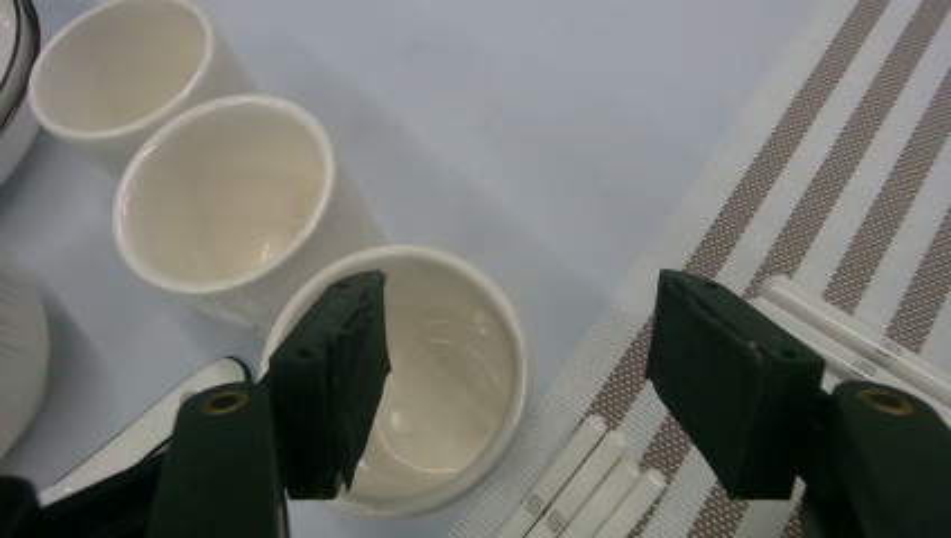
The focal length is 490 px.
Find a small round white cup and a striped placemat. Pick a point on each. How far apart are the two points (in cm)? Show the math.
Small round white cup: pixel (238, 209), depth ~ 17.1 cm
Striped placemat: pixel (817, 205), depth ~ 18.9 cm
Difference in the image plane ~ 21.7 cm
Depth difference = 18.9 - 17.1 = 1.8 cm
Total distance = sqrt(difference in the image plane**2 + depth difference**2) = sqrt(21.7**2 + 1.8**2) = 21.8 cm
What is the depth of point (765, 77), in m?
0.214
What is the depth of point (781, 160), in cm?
19.8
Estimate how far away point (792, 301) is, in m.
0.168
